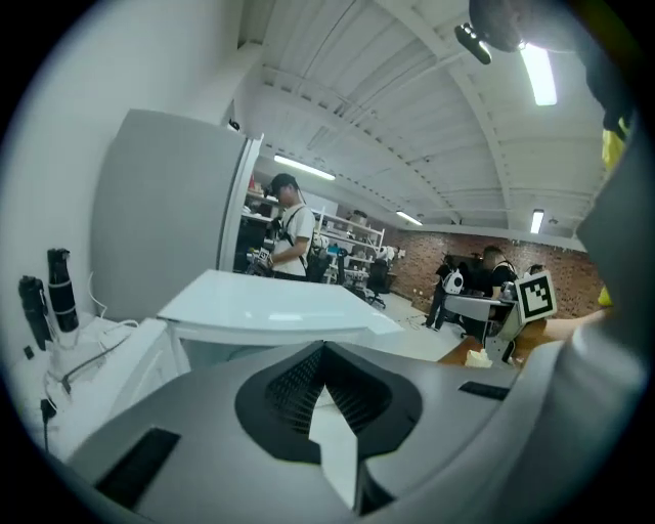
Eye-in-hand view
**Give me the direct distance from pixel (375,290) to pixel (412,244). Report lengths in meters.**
2.63

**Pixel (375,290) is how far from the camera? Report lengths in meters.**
3.52

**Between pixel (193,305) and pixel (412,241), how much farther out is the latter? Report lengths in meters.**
4.69

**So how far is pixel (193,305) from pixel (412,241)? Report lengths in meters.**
5.74

